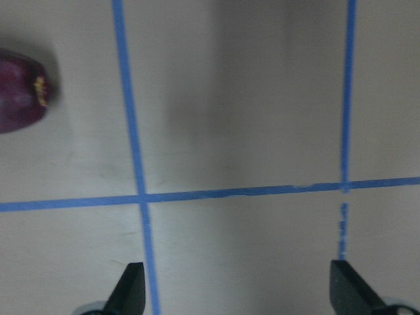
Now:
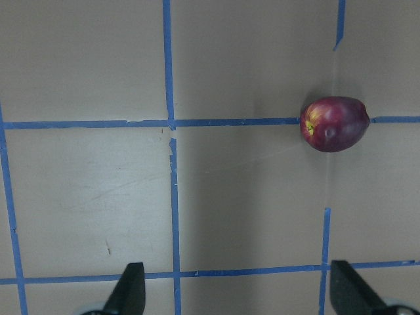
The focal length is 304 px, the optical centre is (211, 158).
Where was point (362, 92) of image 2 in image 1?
out of view
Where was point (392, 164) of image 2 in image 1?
out of view
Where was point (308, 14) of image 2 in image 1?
out of view
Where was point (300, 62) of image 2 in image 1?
out of view
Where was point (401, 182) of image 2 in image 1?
out of view
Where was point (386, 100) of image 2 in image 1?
out of view
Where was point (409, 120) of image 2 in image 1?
out of view
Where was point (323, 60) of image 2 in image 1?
out of view
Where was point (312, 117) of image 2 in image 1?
out of view
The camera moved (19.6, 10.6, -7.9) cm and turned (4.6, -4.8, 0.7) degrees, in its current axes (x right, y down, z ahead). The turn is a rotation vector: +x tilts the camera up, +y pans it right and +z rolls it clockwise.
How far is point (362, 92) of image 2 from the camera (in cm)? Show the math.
In image 1: out of view, so can't triangulate
Depth by eye ≈ 45.0 cm
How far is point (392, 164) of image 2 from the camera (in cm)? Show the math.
In image 1: out of view, so can't triangulate
Depth by eye ≈ 47.4 cm
